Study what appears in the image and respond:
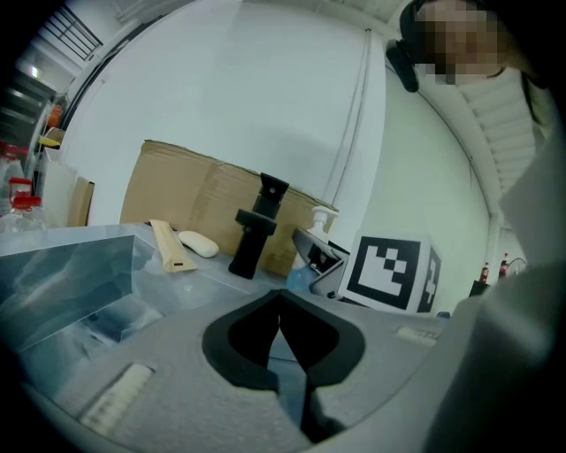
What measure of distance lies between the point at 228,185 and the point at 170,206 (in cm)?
16.7

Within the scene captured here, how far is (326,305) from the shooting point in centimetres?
7.6

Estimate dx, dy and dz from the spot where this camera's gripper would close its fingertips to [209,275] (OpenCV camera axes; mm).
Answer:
(-118, 23, 73)

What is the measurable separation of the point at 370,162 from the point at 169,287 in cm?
55.7

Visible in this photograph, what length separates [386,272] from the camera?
0.277 feet

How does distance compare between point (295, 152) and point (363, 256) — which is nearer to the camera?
point (363, 256)

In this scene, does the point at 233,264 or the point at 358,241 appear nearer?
the point at 358,241

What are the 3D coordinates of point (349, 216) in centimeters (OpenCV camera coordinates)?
(17.9, -2.4, 32.9)

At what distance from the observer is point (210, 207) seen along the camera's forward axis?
292 millimetres

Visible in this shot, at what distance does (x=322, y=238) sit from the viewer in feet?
0.732

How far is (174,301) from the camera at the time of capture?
0.176m

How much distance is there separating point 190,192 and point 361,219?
445 mm

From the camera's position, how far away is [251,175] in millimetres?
295

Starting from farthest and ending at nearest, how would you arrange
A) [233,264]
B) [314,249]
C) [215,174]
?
[215,174] → [233,264] → [314,249]

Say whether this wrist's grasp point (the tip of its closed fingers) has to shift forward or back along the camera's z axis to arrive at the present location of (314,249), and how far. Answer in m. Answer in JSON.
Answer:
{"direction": "forward", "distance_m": 0.057}

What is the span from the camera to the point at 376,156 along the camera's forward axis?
12.87 inches

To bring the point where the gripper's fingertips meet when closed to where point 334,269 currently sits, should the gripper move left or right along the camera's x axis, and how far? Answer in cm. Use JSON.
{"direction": "right", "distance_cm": 4.5}

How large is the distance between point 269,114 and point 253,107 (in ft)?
0.185

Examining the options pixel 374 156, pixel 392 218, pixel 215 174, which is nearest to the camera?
pixel 215 174

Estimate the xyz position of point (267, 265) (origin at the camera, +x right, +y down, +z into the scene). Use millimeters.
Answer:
(-33, 95, 306)

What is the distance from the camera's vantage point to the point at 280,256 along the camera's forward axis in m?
0.308

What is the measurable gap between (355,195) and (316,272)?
25.6cm

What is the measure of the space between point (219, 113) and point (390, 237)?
490mm

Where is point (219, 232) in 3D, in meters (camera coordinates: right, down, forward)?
(-0.144, 0.016, 0.296)

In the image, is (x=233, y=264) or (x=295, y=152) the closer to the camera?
(x=233, y=264)

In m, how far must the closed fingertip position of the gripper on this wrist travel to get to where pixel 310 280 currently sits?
0.089

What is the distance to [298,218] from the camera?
0.307m
